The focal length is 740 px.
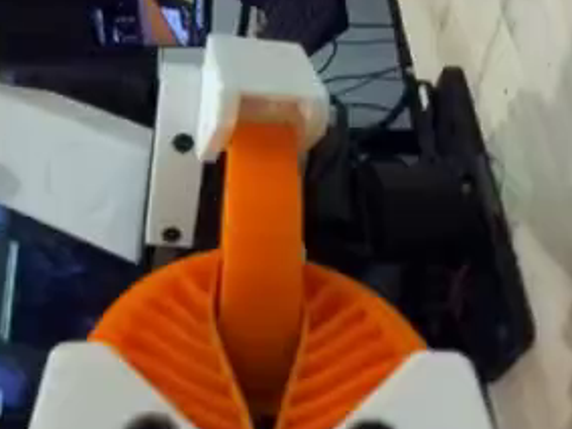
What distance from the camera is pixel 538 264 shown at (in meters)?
0.393

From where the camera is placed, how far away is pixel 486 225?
431mm

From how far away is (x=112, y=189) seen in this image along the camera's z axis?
311 millimetres

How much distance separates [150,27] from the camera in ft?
6.756

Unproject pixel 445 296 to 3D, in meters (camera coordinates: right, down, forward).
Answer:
(0.103, 0.053, 0.486)

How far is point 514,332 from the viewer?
394 mm

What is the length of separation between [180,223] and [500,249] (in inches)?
8.06

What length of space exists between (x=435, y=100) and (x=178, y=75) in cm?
27.0

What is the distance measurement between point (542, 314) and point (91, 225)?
232 mm

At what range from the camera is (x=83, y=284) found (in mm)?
2590

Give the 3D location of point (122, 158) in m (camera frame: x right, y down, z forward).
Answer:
(-0.069, -0.023, 0.306)

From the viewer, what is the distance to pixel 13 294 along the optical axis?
2492 millimetres

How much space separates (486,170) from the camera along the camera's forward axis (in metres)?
0.449

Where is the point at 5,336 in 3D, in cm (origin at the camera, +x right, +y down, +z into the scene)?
(-93.9, 40.9, 240.8)

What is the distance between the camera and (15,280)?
252.4cm
